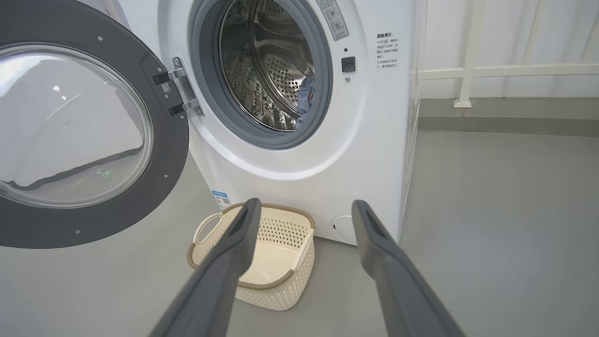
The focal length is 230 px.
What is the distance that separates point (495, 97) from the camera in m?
1.011

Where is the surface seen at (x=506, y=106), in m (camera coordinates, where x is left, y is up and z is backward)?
(-0.890, 0.258, -0.954)

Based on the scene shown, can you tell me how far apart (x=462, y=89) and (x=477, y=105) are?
0.129 meters

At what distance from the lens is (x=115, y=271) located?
27.58 inches

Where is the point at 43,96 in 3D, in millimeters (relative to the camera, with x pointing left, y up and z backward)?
(406, 113, -346)

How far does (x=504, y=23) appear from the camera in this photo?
822 mm

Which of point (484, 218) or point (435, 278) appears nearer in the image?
point (435, 278)

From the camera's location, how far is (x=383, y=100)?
353 millimetres

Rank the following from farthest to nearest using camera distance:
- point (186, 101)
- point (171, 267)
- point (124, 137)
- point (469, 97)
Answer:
1. point (469, 97)
2. point (171, 267)
3. point (186, 101)
4. point (124, 137)

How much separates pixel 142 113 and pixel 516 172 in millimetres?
1066

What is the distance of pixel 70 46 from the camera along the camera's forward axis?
36.5 centimetres

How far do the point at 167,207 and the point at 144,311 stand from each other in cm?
43.1

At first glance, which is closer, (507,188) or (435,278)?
(435,278)

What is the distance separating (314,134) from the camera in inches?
18.34

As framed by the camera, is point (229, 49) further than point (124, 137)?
Yes

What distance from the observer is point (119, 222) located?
1.574ft

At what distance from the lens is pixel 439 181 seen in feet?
2.501

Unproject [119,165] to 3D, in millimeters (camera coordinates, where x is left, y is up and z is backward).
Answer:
(358, 3, -454)

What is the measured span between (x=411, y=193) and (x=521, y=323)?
1.297 ft

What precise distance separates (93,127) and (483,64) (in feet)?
4.220

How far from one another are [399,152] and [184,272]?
2.106 ft

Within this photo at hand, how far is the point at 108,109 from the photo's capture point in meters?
0.417

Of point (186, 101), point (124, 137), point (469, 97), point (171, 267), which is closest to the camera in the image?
point (124, 137)
